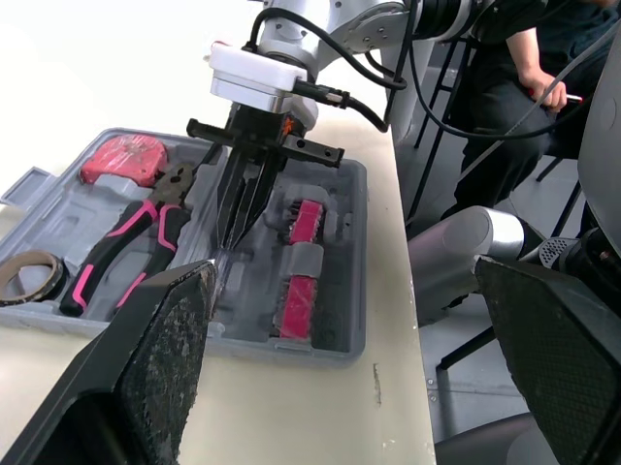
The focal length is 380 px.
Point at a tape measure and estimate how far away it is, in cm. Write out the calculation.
Pixel: (121, 159)
Opposite edges: (88, 157), (167, 162)
Size in pixels = √((167 - 88)² + (162 - 157)²) = 79 px
Actual size ≈ 6.4 cm
Depth = focal length × actual size / size in pixels = 380 × 6.4 / 79 = 30.8 cm
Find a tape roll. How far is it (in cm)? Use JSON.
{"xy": [24, 273], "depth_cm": 23.5}
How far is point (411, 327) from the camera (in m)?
0.253
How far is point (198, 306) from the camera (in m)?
0.088
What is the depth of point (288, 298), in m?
0.240
